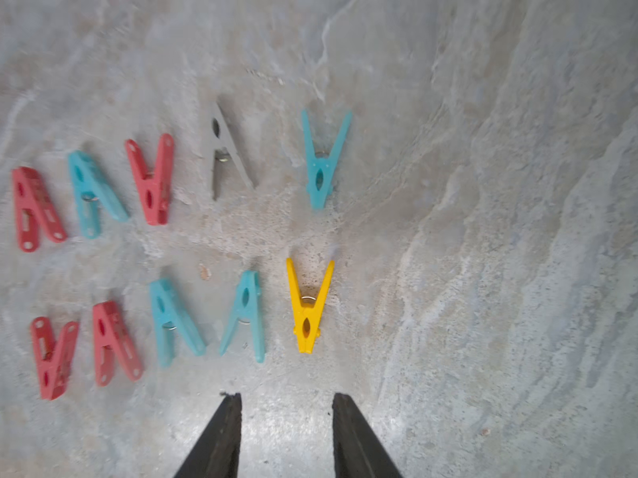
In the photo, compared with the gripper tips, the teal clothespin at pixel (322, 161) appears higher.
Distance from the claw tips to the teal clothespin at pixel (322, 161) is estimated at 5 in.
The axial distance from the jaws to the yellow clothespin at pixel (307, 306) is 3 in.
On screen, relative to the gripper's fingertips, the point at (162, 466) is lower.
